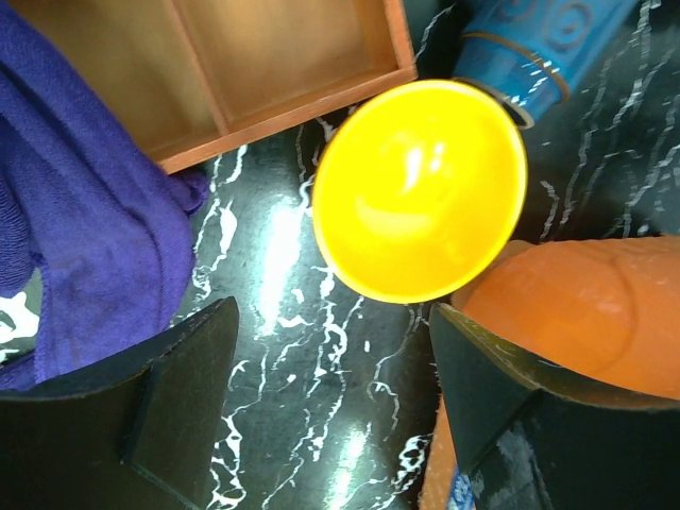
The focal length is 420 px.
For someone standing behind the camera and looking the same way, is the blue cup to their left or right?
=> right
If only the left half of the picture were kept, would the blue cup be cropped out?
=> yes
